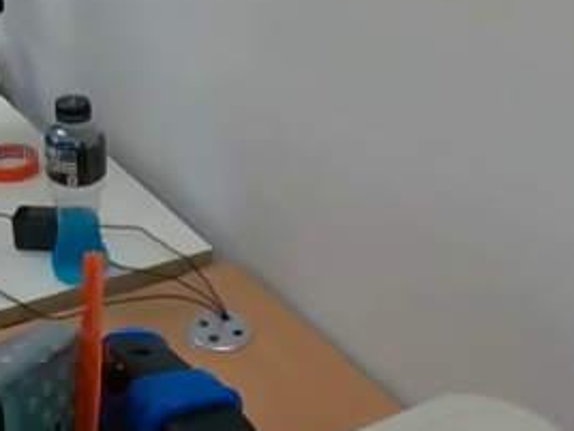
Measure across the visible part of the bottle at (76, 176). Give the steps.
Actual size ~ 22.7 cm
Edge pixels: (76, 95), (76, 284)
Size in the image = 284 - 95 = 189 px
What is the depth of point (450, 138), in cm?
71.6
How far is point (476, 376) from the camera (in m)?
0.778
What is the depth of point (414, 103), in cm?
74.0
